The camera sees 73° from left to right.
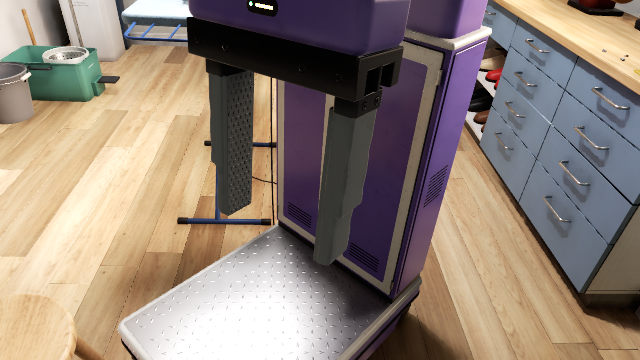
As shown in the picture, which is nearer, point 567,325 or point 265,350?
point 265,350

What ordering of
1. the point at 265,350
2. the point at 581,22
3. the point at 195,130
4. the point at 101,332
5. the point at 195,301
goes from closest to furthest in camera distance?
the point at 265,350 < the point at 195,301 < the point at 101,332 < the point at 581,22 < the point at 195,130

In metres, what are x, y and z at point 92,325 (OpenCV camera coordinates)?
(-0.721, 0.461, 1.361)

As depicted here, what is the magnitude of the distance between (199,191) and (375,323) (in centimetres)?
108.7

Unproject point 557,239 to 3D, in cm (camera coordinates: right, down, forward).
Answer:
(88.5, 22.2, 160.0)

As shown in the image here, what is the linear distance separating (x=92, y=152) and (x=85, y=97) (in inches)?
24.34

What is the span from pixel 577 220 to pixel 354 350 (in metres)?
0.931

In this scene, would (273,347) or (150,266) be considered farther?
(150,266)

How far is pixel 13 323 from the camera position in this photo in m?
0.848

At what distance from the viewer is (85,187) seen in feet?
6.336

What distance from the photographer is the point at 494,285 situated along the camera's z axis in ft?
5.221

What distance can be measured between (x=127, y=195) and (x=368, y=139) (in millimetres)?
1888

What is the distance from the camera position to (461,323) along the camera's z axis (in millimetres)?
1445

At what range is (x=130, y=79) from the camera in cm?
291.9

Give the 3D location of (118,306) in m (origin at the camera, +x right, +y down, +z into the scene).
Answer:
(-0.668, 0.420, 1.424)

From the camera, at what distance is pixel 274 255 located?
1.391m

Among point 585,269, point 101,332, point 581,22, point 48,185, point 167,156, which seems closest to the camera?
point 101,332

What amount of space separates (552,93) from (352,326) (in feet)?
3.883

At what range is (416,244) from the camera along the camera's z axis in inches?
45.79

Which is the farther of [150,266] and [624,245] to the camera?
[150,266]

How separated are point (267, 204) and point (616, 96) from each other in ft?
4.384

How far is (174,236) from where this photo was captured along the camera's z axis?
1707 mm

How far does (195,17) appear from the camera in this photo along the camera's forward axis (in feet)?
0.767
